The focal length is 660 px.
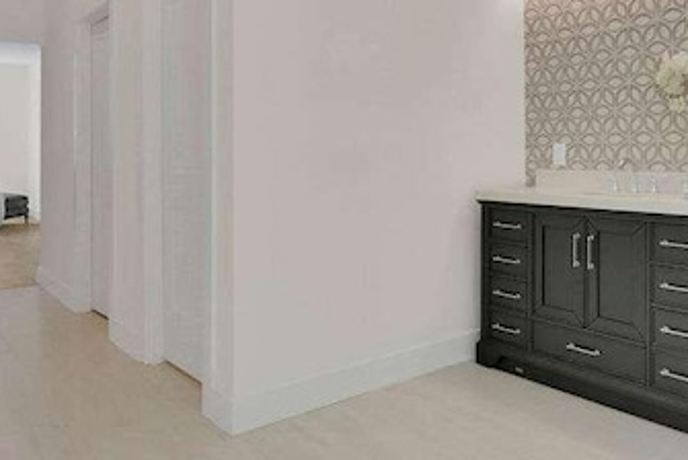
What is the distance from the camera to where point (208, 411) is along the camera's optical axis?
114 inches

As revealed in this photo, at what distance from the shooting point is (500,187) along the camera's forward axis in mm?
3638

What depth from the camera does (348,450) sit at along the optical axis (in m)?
2.60

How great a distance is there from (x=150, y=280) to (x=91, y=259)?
1255 millimetres

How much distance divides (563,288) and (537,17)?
1611mm

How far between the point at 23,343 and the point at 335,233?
2172mm

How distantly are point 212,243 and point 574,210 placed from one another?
5.40ft

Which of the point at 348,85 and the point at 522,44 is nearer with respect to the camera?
the point at 348,85

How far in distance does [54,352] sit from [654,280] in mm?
3146

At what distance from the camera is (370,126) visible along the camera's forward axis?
122 inches

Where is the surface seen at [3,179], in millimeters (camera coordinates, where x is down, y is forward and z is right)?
(-891, 11428, -5774)

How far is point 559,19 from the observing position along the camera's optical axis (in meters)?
3.59

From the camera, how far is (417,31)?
3249 millimetres

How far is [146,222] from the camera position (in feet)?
11.8

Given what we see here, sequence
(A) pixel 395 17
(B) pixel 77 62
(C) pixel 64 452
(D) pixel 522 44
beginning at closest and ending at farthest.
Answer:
(C) pixel 64 452 → (A) pixel 395 17 → (D) pixel 522 44 → (B) pixel 77 62

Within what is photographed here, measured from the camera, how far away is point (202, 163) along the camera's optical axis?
3.16 m

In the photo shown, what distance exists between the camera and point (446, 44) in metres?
3.38

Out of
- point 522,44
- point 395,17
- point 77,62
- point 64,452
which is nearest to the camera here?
point 64,452

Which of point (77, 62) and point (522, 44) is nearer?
point (522, 44)

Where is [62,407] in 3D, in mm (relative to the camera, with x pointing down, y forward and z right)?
(766, 3057, -1231)

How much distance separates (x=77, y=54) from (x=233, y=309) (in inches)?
106

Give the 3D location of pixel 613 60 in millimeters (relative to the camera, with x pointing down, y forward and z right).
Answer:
(-892, 3344, 1416)

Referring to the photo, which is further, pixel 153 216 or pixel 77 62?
pixel 77 62
